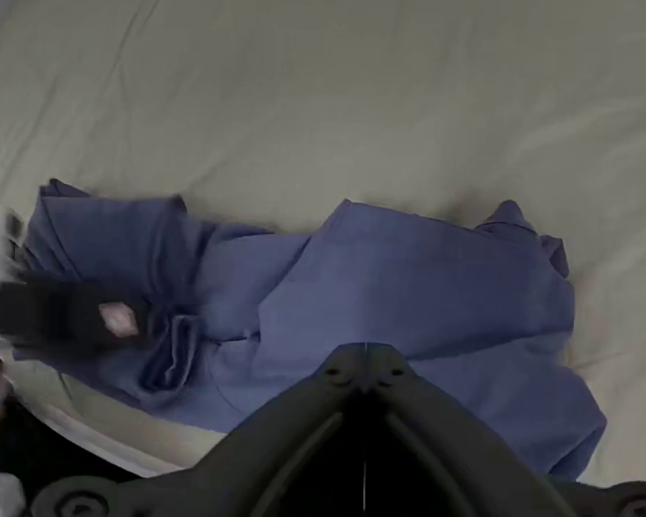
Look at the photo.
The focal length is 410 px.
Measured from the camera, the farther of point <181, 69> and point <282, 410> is point <181, 69>.
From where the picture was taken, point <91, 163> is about 0.376 m away.
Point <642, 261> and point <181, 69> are 0.461 m apart.
